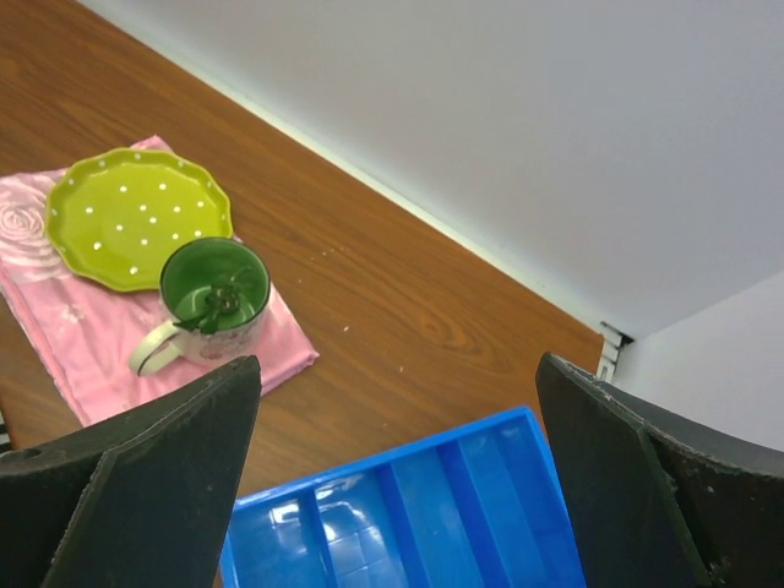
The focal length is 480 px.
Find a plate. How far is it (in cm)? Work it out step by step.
Position in the image: (126, 207)
Edge pixels: (65, 262), (200, 166)
Size in the image = √((200 − 65)² + (262 − 166)²) = 166 px
Real size ≈ 19.2 cm
Depth = focal length × real size / size in the image = 480 × 19.2 / 166 = 55.5 cm
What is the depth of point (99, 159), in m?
0.57
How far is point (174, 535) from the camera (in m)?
0.09
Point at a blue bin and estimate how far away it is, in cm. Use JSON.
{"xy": [461, 507], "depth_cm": 54.5}
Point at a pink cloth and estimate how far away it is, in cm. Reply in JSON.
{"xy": [82, 327], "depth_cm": 50.0}
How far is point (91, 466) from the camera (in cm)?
6.9
